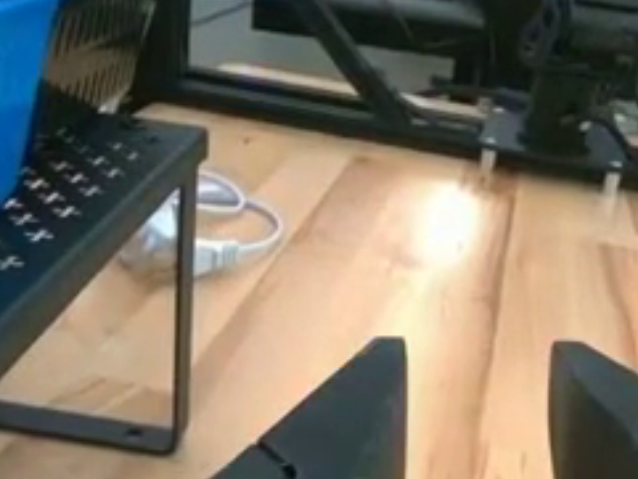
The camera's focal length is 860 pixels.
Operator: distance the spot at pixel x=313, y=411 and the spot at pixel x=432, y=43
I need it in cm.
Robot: 103.8 cm
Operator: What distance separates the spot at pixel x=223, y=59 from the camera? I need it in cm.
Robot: 97.4 cm
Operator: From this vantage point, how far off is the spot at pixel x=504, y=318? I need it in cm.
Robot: 48.6 cm
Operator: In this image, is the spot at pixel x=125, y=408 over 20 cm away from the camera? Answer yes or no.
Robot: yes
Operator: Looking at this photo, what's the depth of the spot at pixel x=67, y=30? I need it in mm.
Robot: 246 mm
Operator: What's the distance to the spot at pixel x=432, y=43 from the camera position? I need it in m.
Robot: 1.075 m
